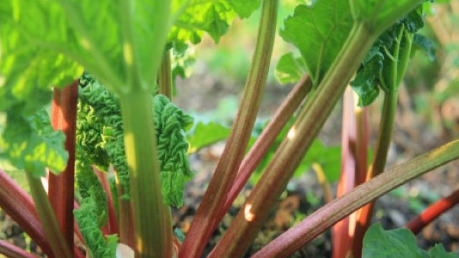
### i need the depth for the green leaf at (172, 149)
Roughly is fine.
~887 mm

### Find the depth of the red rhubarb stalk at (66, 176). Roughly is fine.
~924 mm

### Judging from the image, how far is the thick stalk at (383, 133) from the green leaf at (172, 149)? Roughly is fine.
~273 mm

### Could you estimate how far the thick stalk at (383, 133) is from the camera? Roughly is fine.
~1033 mm

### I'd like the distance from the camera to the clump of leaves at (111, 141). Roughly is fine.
~916 mm

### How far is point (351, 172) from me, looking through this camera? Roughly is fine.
~1123 mm

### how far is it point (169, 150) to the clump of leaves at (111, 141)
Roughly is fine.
~68 mm

